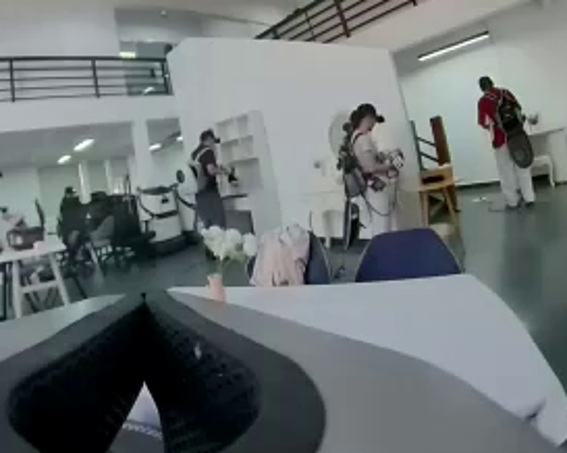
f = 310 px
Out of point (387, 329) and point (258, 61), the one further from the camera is point (258, 61).
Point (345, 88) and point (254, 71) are 4.7 feet apart.
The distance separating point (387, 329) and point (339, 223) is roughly 10.4 feet.
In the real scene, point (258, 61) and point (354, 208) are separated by 8.5 feet, point to point.
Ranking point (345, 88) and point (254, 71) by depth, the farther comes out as point (254, 71).
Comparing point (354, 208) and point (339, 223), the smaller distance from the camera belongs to point (354, 208).
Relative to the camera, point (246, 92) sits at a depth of 14.5 feet.
